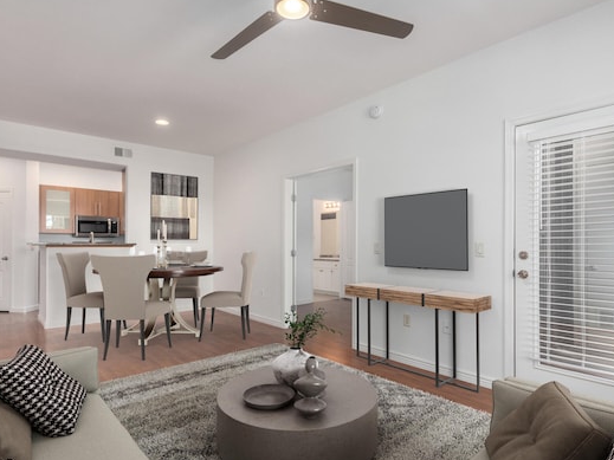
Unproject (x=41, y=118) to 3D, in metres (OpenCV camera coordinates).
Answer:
(-3.33, -1.40, 5.02)

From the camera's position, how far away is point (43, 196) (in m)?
7.10

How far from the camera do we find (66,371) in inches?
76.8

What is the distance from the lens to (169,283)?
16.9 ft

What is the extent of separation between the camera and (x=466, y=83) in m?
3.44

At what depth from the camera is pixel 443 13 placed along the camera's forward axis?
2.78 meters

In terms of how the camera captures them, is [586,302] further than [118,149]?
No

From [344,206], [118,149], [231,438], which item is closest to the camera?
[231,438]

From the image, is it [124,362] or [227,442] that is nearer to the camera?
[227,442]

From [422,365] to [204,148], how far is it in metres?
4.83

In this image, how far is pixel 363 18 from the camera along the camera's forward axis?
2240 millimetres

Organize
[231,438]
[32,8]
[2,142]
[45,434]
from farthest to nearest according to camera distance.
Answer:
[2,142] → [32,8] → [231,438] → [45,434]

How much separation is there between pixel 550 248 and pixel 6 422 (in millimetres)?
3292

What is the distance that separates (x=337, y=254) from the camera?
29.6 ft

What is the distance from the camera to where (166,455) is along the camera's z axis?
2126 mm

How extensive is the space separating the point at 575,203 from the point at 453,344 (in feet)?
4.77

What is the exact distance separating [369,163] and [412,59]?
113 centimetres

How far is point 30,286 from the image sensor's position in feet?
22.5

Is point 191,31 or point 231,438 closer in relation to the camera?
point 231,438

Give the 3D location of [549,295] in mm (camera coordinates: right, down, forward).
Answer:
(1805, 485, 2934)

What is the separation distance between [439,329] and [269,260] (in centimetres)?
286

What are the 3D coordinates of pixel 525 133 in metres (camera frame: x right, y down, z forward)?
(1.69, -0.75, 3.07)

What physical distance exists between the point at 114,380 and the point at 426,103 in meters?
3.70
